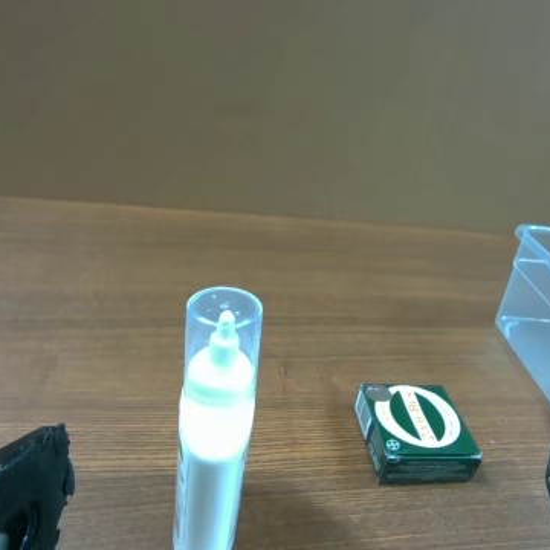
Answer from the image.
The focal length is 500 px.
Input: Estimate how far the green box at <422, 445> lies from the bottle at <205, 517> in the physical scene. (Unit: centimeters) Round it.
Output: 15 centimeters
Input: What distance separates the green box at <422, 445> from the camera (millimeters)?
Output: 301 millimeters
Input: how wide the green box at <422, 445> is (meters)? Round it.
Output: 0.07 meters
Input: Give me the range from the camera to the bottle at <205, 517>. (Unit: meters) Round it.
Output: 0.20 meters
